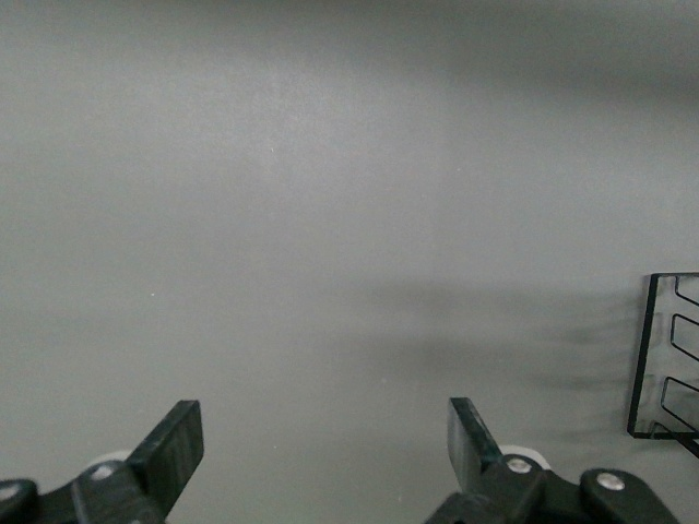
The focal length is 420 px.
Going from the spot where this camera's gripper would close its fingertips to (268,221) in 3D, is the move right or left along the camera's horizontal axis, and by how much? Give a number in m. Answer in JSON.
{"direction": "left", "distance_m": 0.096}

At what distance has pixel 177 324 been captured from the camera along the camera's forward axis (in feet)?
1.848

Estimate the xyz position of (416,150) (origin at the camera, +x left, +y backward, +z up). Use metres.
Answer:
(-0.077, -0.512, 0.141)

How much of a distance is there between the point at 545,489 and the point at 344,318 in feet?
1.510

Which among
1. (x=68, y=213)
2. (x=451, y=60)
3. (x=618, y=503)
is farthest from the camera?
(x=68, y=213)

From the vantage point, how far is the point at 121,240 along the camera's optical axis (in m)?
0.543

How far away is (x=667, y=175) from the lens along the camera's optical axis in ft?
1.670

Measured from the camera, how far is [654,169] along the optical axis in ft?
1.667

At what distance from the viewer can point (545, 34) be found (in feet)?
1.582

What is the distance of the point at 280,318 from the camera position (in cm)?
55.8

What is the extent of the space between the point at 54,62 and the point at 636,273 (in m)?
0.761

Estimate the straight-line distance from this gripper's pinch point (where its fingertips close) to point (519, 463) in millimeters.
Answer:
79

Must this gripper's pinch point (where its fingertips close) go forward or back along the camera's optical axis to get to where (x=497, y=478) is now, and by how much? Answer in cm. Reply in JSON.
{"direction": "back", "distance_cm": 6.3}

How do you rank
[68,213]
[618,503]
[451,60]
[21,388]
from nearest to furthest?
[618,503] → [451,60] → [68,213] → [21,388]

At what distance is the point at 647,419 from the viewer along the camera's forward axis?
0.570 m

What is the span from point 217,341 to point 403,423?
0.277 m

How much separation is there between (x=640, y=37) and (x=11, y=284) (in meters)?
0.837

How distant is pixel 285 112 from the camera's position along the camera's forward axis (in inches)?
19.95

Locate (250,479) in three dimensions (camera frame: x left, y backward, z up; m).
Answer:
(0.148, -0.608, -0.308)

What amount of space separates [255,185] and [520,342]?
1.306 ft

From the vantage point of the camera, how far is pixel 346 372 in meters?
0.571

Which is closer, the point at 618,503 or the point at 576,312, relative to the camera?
the point at 618,503

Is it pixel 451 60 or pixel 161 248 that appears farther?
pixel 161 248

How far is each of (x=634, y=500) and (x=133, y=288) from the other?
58.1 cm

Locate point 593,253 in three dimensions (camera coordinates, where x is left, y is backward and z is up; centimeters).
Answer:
(-30.4, -53.1, 1.6)

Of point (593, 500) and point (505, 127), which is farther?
point (505, 127)

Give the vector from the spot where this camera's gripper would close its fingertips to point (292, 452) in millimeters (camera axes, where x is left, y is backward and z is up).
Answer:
(76, -433, -201)
